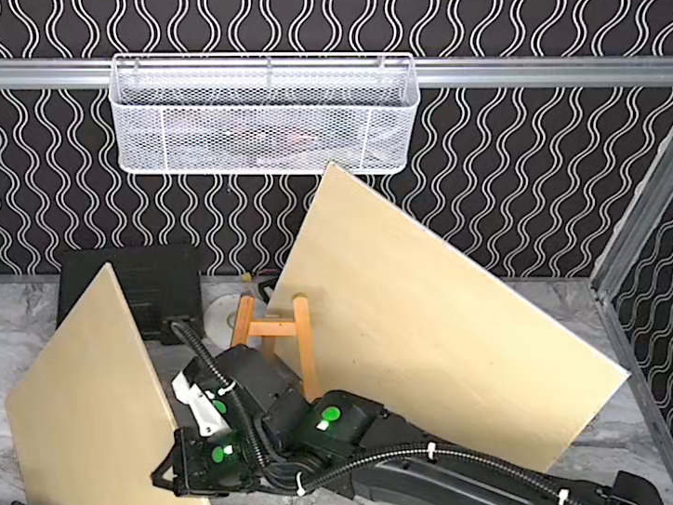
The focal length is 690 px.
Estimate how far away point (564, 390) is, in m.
0.73
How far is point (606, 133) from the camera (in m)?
1.05
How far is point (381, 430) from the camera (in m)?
0.57
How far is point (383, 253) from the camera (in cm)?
87.0
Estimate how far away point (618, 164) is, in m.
1.09
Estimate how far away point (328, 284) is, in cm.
96.2
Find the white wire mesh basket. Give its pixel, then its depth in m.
(226, 112), 0.612 m
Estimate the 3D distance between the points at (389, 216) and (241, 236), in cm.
39.0
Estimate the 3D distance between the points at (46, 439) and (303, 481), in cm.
52.8
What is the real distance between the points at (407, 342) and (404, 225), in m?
0.15
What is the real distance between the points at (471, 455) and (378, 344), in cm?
40.7
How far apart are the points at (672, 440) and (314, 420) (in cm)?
79.2
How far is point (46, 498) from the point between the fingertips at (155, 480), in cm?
24.8
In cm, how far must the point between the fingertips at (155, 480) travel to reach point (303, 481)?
24.9
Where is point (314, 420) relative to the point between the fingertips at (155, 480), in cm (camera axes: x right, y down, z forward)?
15.7, -8.4, -18.5
